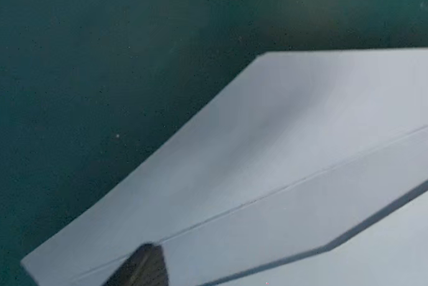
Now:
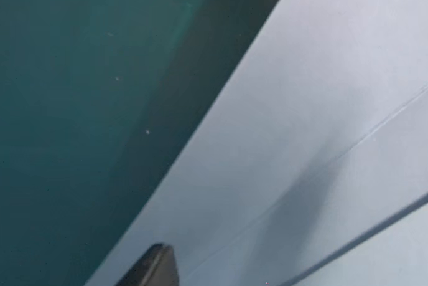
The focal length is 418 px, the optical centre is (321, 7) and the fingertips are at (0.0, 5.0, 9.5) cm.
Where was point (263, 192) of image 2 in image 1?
[196, 210]
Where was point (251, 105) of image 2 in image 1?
[203, 141]
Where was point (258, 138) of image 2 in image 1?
[203, 168]
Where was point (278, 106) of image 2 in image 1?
[224, 147]
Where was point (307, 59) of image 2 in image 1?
[255, 119]
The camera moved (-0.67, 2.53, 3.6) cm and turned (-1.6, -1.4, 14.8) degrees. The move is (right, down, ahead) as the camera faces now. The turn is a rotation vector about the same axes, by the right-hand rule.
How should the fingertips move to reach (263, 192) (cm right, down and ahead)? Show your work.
Same point in image 1: (196, 210)
Lens distortion: small, but non-square pixels can throw off triangulation
Estimated depth ≈ 13.6 cm
Right of the camera ≈ -1.9 cm
Down from the camera ≈ 5.6 cm
From the fingertips = (right, down, depth) - fingertips = (-1.9, 5.6, 13.6) - (0.0, 5.0, 9.5) = (-1.9, 0.6, 4.1) cm
Is that point where the fingertips would close? no
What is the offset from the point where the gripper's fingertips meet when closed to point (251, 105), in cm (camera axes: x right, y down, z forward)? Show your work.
Same point in image 1: (203, 141)
Lens distortion: small, but non-square pixels can throw off triangulation
Estimated depth ≈ 13.9 cm
Right of the camera ≈ -2.3 cm
Down from the camera ≈ 3.0 cm
From the fingertips = (right, down, depth) - fingertips = (-2.3, 3.0, 13.9) - (0.0, 5.0, 9.5) = (-2.3, -2.0, 4.4) cm
Is that point where the fingertips would close? no
